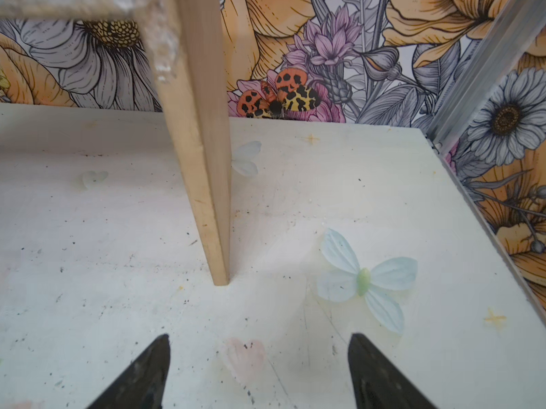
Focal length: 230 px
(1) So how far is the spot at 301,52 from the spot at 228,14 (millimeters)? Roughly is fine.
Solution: roughly 121 millimetres
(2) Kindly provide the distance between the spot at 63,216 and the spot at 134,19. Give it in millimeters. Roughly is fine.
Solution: roughly 290 millimetres
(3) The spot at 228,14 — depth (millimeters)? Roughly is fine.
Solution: roughly 346 millimetres
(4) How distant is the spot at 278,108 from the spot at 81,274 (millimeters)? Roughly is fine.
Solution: roughly 386 millimetres
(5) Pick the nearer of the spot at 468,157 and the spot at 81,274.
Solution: the spot at 81,274
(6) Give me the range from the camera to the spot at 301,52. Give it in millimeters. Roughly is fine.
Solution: roughly 382 millimetres
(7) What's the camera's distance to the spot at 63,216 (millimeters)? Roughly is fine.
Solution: roughly 263 millimetres
